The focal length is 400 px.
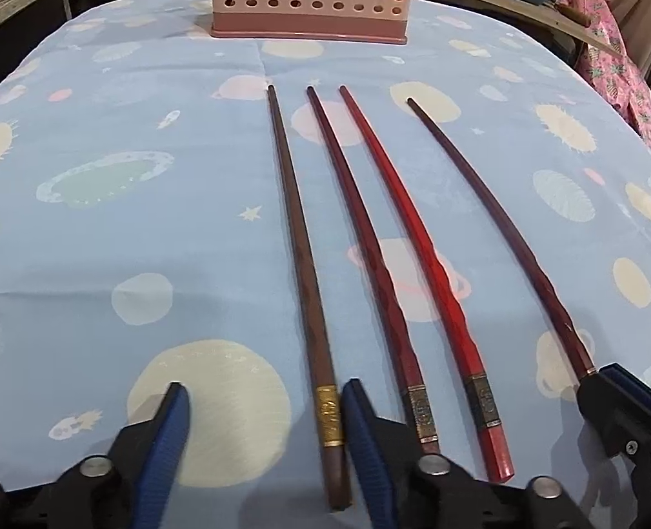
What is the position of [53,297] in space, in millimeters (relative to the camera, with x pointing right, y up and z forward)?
(-109, -12, 132)

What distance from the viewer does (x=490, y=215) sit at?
19.4 centimetres

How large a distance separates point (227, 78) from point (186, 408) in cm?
22.6

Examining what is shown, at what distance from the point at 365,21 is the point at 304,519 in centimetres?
37.2

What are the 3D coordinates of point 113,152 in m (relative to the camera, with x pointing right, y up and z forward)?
(-0.114, 0.064, 0.190)

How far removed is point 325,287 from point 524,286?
0.094 m

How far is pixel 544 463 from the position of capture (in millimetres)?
119

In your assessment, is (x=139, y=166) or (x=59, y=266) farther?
(x=139, y=166)

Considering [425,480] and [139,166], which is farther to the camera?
[139,166]

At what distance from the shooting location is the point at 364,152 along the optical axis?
0.210m

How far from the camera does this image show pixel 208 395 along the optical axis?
121 millimetres

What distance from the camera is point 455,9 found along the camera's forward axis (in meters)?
0.502

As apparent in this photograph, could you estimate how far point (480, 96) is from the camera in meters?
0.284

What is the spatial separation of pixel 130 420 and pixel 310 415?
59 mm

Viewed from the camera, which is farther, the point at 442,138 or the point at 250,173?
the point at 442,138

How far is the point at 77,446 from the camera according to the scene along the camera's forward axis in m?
0.101

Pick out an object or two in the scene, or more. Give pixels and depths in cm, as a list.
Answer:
- dark red chopstick (372,251): 16.5 cm
- brown chopstick (304,288): 15.1 cm
- bright red chopstick (435,269): 16.3 cm

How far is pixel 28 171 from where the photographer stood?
17.6cm
